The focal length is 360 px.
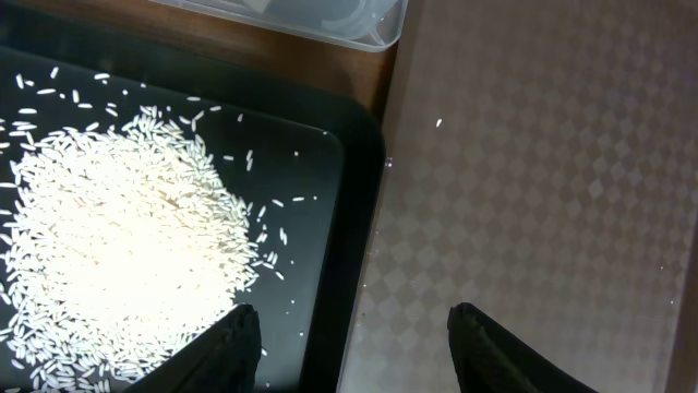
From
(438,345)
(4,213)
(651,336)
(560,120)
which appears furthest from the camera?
(651,336)

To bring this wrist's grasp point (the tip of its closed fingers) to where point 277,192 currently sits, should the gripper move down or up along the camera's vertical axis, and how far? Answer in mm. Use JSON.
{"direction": "up", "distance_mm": 36}

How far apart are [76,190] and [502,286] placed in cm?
25.3

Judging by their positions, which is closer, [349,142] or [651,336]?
[349,142]

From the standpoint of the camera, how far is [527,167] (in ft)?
0.791

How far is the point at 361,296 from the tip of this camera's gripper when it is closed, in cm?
11.9

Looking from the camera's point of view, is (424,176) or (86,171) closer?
(86,171)

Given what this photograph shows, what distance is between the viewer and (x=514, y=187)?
0.239m

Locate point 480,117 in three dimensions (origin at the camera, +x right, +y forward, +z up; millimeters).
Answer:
(84, 230, 52)

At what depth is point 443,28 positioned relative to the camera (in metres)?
0.221

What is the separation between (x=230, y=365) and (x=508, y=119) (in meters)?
0.225

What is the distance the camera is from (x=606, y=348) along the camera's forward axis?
0.264 meters

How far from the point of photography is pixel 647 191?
10.68 inches

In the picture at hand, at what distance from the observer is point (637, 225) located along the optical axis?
10.61 inches

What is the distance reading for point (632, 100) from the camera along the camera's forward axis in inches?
10.45

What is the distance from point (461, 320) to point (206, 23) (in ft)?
0.624

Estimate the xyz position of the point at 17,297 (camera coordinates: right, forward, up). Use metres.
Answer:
(-0.157, 0.165, -0.047)

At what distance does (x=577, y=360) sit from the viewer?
0.257m

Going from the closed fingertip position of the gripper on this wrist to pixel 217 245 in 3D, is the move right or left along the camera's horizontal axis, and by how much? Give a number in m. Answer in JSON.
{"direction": "left", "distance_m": 0.071}

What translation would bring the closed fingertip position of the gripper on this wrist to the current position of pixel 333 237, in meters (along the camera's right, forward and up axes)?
(-0.010, 0.109, 0.010)

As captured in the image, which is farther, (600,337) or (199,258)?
(600,337)

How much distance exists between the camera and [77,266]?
0.171 meters

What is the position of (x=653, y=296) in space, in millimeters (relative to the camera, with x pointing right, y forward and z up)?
(237, 275, -78)

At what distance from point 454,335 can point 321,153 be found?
5.27 inches

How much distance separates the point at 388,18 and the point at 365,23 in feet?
0.050

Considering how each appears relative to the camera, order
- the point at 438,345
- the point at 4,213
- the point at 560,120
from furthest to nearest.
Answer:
the point at 560,120 > the point at 438,345 > the point at 4,213

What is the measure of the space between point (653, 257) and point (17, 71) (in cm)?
42.1
